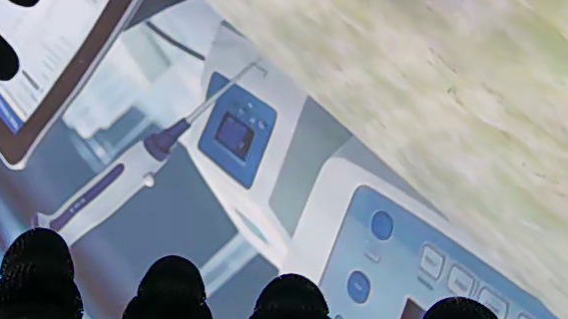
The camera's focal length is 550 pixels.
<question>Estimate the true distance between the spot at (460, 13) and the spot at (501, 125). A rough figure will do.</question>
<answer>7 centimetres</answer>
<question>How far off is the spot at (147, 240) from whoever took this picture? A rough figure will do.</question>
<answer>64 centimetres</answer>
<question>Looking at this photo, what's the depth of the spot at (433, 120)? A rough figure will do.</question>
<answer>34 centimetres</answer>
